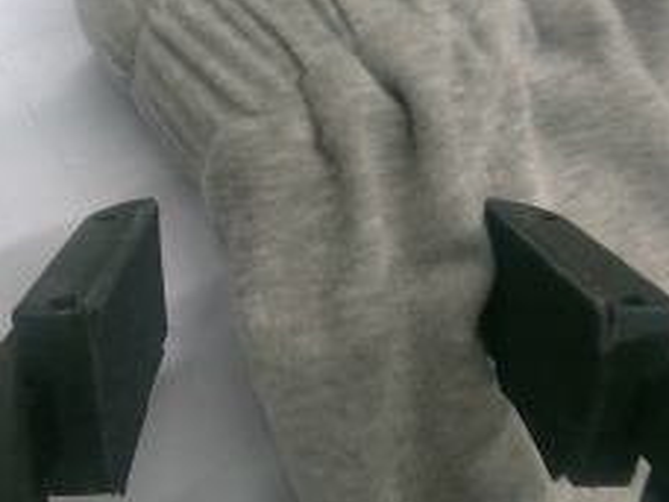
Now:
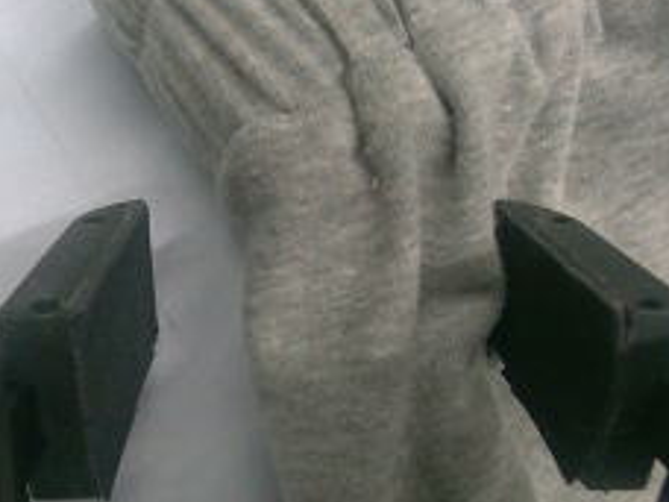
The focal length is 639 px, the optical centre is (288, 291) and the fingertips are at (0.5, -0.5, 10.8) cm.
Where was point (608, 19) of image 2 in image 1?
[540, 27]
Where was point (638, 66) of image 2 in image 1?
[570, 69]
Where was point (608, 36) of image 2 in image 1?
[542, 43]
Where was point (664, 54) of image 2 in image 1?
[591, 59]
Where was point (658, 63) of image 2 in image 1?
[587, 67]
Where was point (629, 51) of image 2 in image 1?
[561, 56]
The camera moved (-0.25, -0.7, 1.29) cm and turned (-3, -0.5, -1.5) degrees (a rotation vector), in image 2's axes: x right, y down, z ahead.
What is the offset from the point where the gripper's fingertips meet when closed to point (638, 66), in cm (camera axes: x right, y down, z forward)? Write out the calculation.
In image 1: (570, 69)
Lens distortion: small
Corrected for the turn = (570, 69) rotated by (3, 0.5, 1.5) degrees = (589, 38)
Disparity in x = 589 - 638 = -49 px
Pixels from centre = 589 - 288 = 301 px
Depth = (focal length × move right - pixels from centre × move ahead) / disparity = (639 × (-0.25) - 301 × 1.29) / (-49) = (-159.75 - 388.29) / (-49) = -548.04 / (-49) = 11.2 cm
Right of the camera = (x - centre x) × depth / focal length = (638 - 288) × 11.2 / 639 = 6.1 cm
Down from the camera = (y - centre y) × depth / focal length = (66 - 291) × 11.2 / 639 = -3.9 cm
From the fingertips = (right, down, depth) - fingertips = (6.1, -3.9, 11.2) - (0.5, -0.5, 10.8) = (5.6, -3.4, 0.4) cm
If I closed now, would that point be between the fingertips? no
